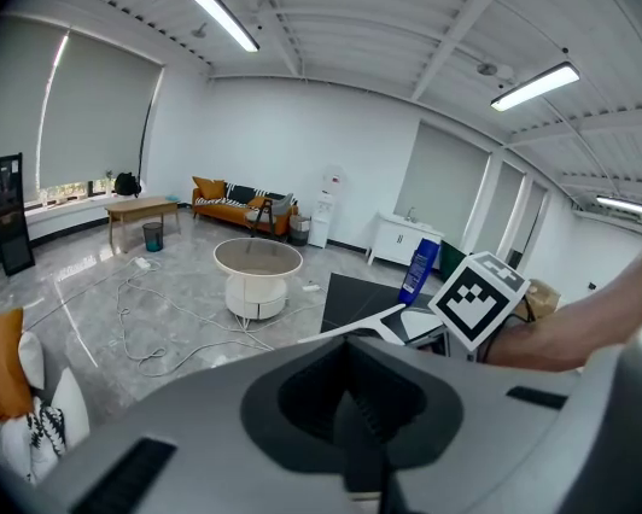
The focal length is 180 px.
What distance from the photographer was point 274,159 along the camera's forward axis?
108.47 inches

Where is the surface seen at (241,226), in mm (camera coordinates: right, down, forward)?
(-1338, -509, 2960)

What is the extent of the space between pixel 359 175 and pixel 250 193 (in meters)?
1.834

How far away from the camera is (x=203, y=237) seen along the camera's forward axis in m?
2.240

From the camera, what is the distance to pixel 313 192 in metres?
2.857

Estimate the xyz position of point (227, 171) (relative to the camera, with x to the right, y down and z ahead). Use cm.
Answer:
(-169.7, -149.3, 292.3)

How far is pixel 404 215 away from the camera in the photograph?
9.177ft

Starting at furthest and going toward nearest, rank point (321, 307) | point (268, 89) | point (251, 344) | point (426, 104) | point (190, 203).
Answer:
point (190, 203)
point (268, 89)
point (426, 104)
point (321, 307)
point (251, 344)

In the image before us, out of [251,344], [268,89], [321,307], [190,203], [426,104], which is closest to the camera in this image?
[251,344]

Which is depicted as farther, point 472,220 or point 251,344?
point 472,220

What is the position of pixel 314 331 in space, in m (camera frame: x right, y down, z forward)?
(-0.053, 0.525, 1.245)

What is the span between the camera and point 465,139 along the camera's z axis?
2122 mm

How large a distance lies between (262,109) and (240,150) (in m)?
0.784

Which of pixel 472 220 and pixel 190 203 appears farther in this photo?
pixel 190 203

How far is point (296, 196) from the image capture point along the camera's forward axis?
292.0 centimetres

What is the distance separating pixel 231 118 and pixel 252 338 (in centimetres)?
346.7

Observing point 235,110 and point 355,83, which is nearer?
point 355,83

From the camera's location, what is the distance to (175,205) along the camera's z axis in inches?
76.17

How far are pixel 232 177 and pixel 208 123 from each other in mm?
1193

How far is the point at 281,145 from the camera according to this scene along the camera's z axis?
8.712ft

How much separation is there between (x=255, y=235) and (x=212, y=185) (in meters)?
1.211

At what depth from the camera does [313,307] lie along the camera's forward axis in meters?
1.495

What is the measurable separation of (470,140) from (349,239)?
2742 mm
